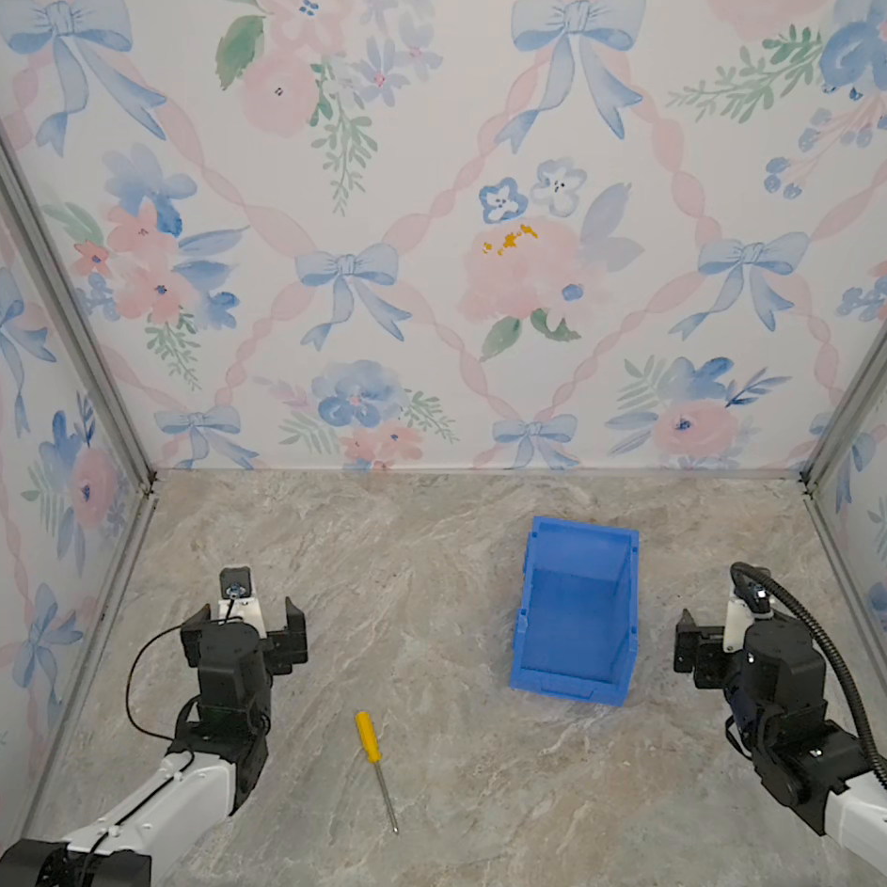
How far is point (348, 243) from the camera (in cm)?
94.8
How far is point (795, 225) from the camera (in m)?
0.920
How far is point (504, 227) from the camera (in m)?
0.933
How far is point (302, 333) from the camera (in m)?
1.051
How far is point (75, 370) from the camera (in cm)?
105.4
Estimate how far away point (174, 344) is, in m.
1.068
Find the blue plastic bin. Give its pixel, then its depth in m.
(580, 594), 1.064 m
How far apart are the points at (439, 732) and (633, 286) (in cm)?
67.6
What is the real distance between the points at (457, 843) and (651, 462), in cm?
74.0
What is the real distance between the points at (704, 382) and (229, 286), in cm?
73.8
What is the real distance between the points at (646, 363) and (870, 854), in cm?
75.7
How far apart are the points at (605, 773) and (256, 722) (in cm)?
45.3
